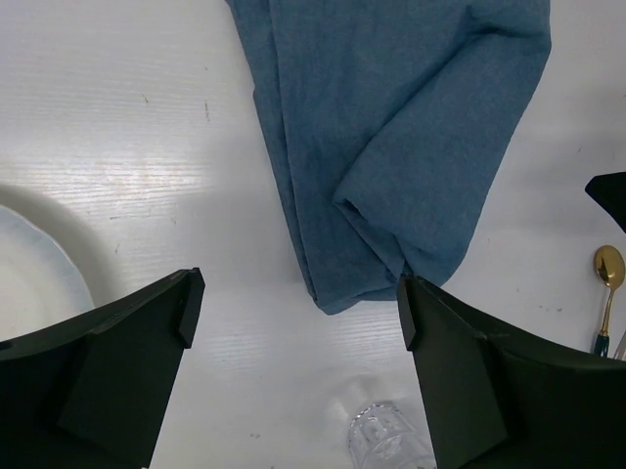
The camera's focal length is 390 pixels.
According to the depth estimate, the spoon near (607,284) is 42.1 cm from the camera.
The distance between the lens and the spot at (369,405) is 38.5 cm.
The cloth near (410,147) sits 30.4 cm from the camera.
